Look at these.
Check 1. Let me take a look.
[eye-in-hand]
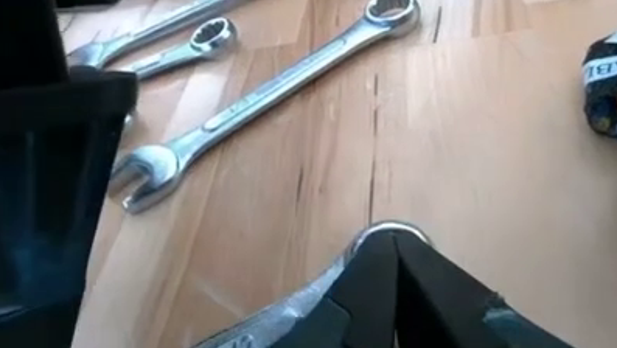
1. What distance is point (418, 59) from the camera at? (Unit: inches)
about 7.6 inches
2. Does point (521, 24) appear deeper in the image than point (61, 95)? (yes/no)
yes
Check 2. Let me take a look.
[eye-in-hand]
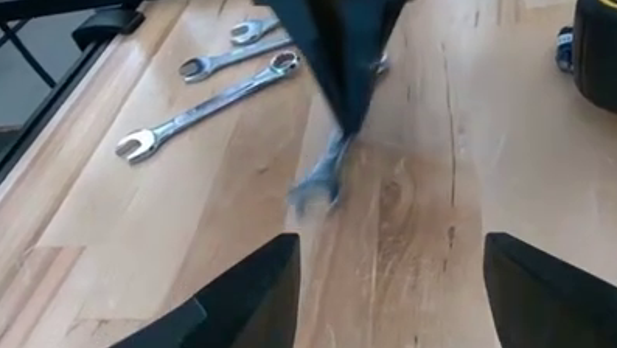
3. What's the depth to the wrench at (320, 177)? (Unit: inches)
about 9.7 inches
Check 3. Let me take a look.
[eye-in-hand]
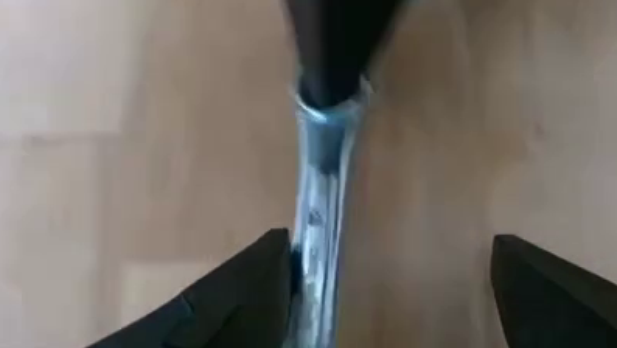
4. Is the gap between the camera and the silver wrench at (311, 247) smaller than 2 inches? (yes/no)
no
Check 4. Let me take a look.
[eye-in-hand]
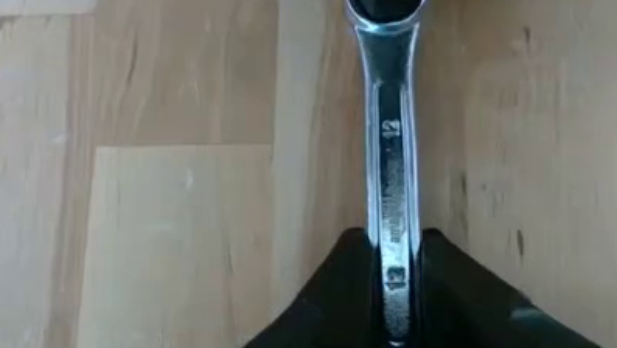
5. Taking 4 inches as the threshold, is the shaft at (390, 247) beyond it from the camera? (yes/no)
no
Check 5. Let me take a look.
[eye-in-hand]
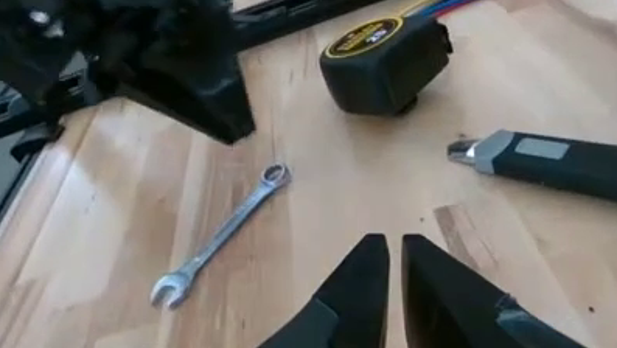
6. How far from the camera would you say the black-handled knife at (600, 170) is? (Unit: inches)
about 10.0 inches
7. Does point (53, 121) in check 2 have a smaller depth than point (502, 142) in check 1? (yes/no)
no
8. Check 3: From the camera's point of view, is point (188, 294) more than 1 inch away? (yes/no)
yes
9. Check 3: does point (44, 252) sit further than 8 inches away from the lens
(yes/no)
no
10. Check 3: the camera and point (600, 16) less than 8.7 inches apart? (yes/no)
yes
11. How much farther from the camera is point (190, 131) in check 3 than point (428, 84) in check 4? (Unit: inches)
1.3 inches
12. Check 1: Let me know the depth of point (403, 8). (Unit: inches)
about 8.3 inches
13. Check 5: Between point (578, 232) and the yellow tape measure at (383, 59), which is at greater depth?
the yellow tape measure at (383, 59)
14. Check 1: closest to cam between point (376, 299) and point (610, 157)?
point (376, 299)
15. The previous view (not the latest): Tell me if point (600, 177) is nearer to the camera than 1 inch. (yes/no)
no
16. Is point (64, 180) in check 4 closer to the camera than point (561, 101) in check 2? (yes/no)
yes
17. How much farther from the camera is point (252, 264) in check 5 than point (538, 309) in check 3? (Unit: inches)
9.5 inches
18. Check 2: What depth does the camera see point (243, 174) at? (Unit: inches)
about 10.4 inches
